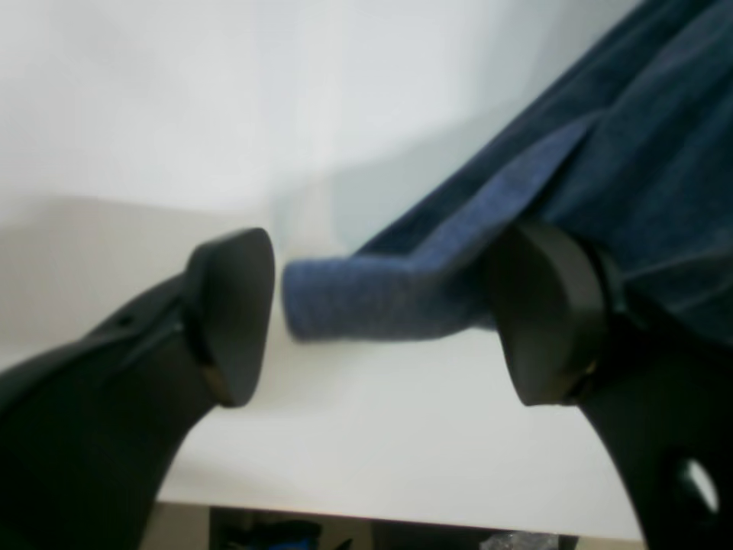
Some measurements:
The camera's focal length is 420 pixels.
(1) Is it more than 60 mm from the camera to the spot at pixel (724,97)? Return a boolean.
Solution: True
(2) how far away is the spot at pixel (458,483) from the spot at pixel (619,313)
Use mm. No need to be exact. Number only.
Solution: 110
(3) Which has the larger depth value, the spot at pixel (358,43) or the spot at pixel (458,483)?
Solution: spot at pixel (458,483)
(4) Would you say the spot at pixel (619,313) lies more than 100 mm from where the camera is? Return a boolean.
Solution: False
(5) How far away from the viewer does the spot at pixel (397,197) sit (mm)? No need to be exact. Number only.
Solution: 127
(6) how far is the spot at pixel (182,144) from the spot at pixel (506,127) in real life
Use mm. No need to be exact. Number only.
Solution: 96
